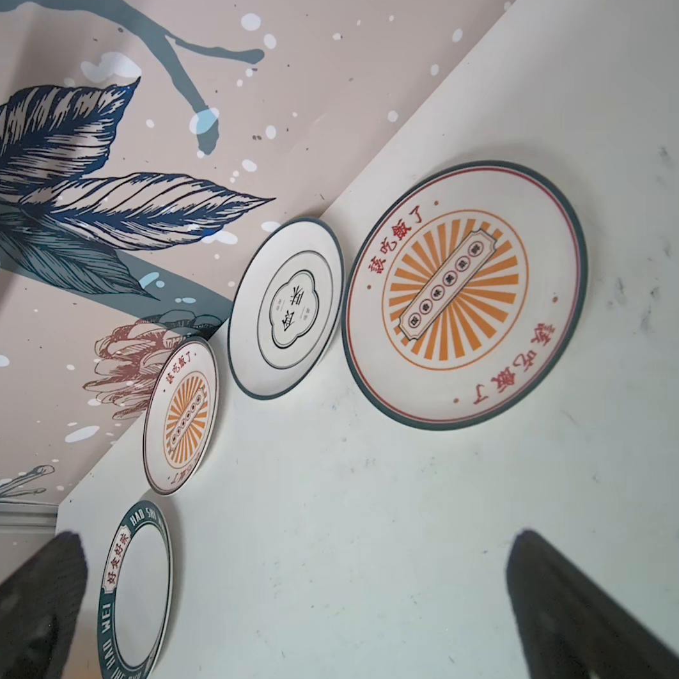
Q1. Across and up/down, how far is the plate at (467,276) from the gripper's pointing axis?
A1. right by 0.122 m and down by 0.030 m

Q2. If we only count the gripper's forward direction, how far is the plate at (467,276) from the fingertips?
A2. 0.213 m

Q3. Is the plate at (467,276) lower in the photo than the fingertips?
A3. no

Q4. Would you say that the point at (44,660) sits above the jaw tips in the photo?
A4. no

